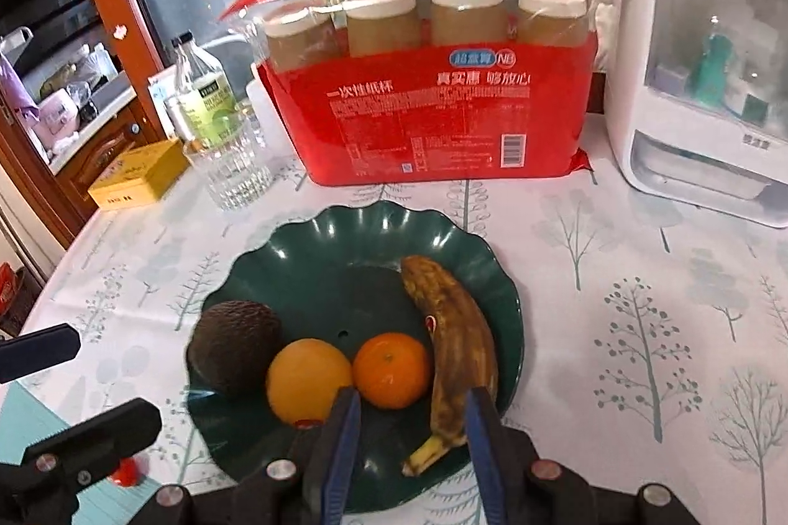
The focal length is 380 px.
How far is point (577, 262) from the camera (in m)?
0.283
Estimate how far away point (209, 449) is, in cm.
20.4
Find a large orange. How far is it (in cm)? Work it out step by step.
Location: (391, 368)
Endpoints: (352, 370), (430, 370)
Size in the image = 430 − 352 = 78 px
True size ≈ 4.6 cm
Distance from the camera = focal length × true size ÷ size in the image = 380 × 4.6 ÷ 78 = 22.4 cm
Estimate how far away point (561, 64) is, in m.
0.237
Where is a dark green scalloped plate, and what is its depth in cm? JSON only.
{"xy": [325, 273], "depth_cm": 30.1}
